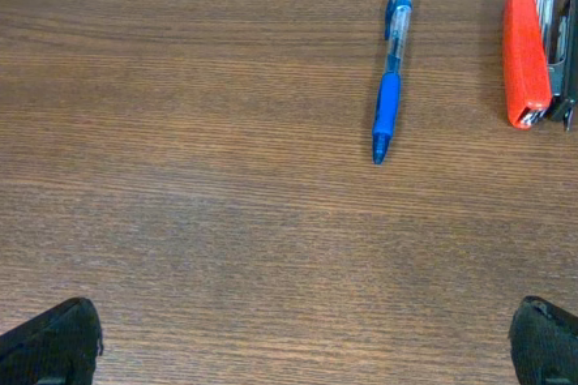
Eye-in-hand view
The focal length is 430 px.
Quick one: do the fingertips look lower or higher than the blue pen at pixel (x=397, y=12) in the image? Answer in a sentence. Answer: In the image, the fingertips appear lower than the blue pen at pixel (x=397, y=12).
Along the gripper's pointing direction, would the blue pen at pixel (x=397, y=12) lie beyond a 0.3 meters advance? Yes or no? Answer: no
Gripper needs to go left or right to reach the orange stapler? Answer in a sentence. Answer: Pretty sure it's right.
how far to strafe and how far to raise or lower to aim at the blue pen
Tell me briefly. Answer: 0.06 meters right and 0.04 meters up, then it's aligned.
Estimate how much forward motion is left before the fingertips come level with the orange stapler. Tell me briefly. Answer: Approximately 0.16 meters.
